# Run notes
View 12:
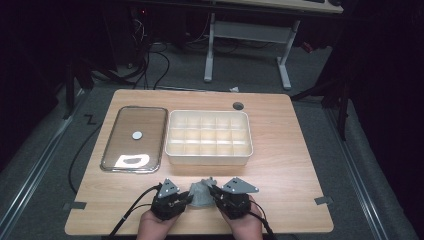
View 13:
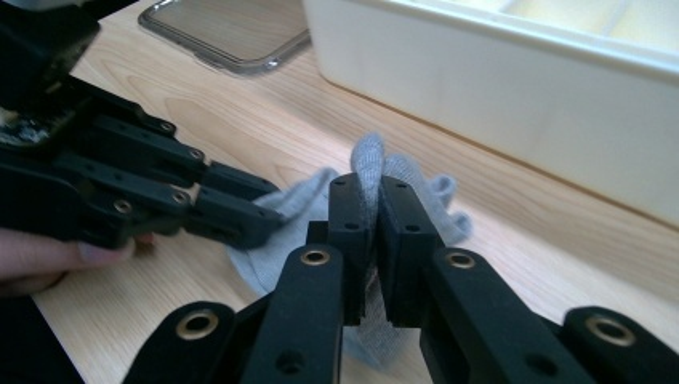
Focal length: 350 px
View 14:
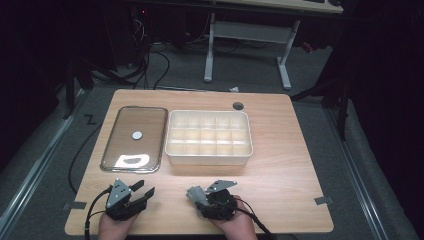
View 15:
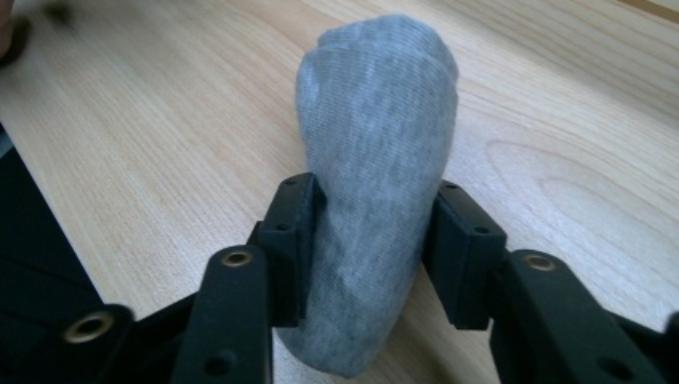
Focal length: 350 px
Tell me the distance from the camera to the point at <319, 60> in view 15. Estimated at 83 mm.
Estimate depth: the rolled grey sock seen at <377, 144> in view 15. Roughly 75 mm from the viewpoint.
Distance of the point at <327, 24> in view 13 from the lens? It's roughly 219 mm from the lens.
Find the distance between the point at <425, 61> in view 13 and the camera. It's 189 mm away.
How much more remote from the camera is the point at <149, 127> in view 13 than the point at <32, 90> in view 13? It's 48 mm deeper.
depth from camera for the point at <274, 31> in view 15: The camera is 166 mm from the point at <274, 31> in view 15.
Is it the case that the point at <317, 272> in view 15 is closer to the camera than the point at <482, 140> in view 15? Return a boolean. true
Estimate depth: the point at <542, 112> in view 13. 165 mm or so.
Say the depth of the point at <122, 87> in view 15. Close to 170 mm.
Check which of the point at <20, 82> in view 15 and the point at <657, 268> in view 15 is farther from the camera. That would be the point at <20, 82> in view 15.
